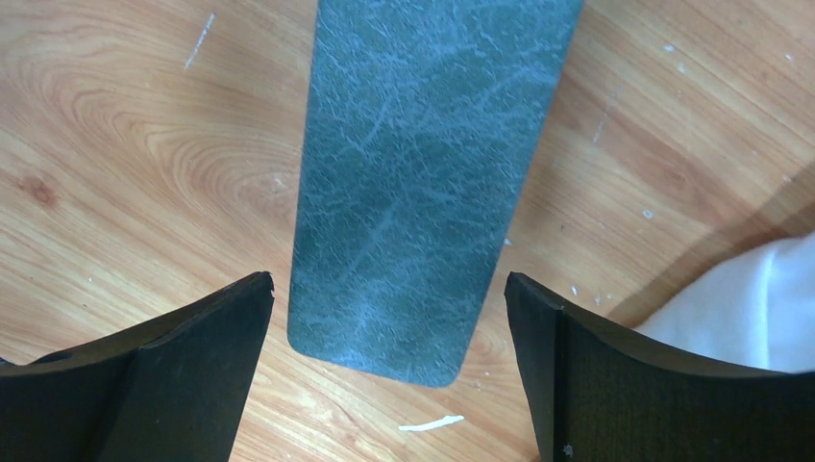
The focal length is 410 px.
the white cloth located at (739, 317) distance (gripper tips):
0.12 metres
